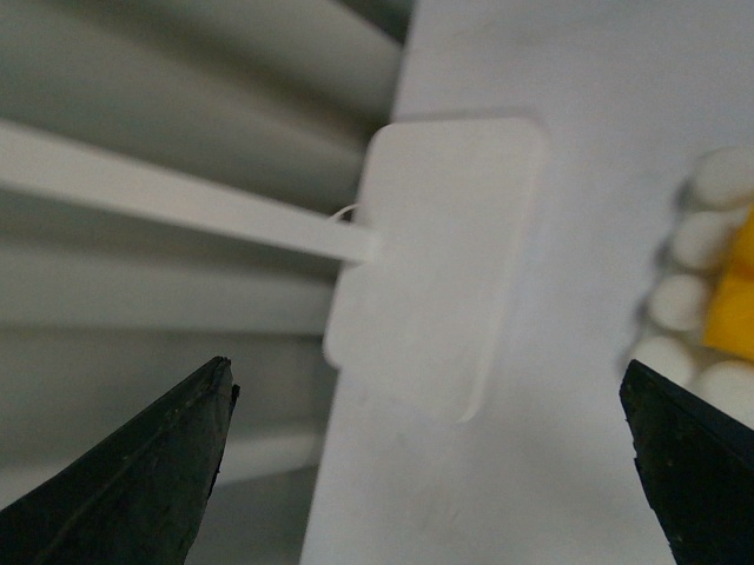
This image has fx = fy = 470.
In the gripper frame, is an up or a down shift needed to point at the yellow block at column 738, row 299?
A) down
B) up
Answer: A
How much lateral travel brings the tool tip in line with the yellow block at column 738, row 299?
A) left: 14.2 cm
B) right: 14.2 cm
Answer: B
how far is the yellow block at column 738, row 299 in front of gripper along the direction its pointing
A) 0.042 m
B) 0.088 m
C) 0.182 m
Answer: B
